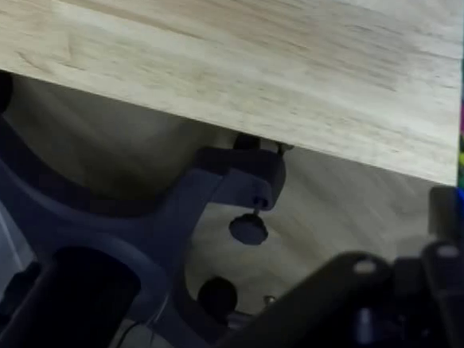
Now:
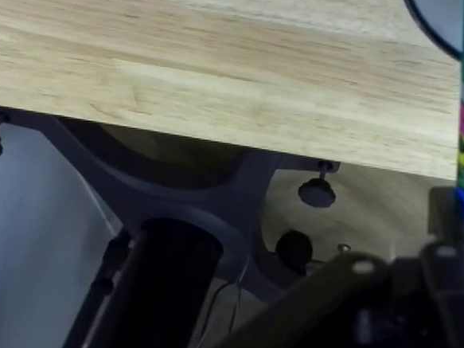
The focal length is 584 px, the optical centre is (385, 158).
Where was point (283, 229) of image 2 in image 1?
[208, 275]
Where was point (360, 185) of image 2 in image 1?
[293, 231]
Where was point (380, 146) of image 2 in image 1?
[322, 125]
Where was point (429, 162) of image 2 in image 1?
[370, 147]
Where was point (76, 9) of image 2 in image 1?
out of view
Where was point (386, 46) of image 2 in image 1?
[338, 8]
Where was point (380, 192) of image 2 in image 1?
[313, 240]
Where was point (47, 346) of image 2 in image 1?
out of view
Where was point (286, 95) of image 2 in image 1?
[231, 57]
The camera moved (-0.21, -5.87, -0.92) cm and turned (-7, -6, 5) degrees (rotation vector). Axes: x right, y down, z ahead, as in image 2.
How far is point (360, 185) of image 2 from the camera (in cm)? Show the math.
Match in image 1: (293, 231)
Lens distortion: small
Without the rotation = (293, 231) rotated by (7, 6, -5) degrees = (359, 164)
Parallax in y = 164 − 185 = -21 px
Pixels from centre = 164 − 158 = 6 px
Depth = (focal length × move down − pixels from centre × move ahead) ÷ parallax = (584 × (-5.87) − 6 × (-0.92)) ÷ (-21) = (-3428.08 − (-5.52)) ÷ (-21) = -3422.56 ÷ (-21) = 163.0 cm
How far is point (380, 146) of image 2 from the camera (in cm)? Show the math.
Match in image 1: (322, 125)
Lens distortion: small
Without the rotation = (322, 125) rotated by (7, 6, -5) degrees = (377, 56)
Parallax in y = 56 − 146 = -90 px
Pixels from centre = 56 − 158 = -102 px
Depth = (focal length × move down − pixels from centre × move ahead) ÷ parallax = (584 × (-5.87) − (-102) × (-0.92)) ÷ (-90) = (-3428.08 − 93.84) ÷ (-90) = -3521.92 ÷ (-90) = 39.1 cm
